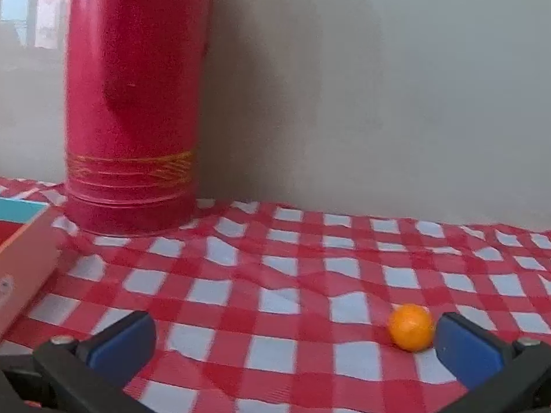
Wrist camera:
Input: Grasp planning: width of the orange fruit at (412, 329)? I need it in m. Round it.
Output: My estimate is 0.03 m.
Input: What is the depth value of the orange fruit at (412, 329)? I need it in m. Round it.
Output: 0.27 m.
